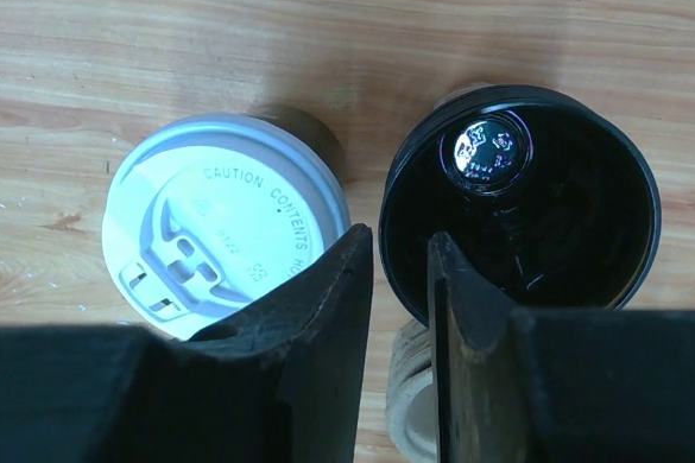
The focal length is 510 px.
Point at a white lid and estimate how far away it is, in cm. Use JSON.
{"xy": [226, 214], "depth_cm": 17.7}
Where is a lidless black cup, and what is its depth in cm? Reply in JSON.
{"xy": [519, 175], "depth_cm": 23.7}
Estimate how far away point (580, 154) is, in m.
0.196
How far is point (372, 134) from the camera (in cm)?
27.2
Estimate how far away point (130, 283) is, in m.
0.181
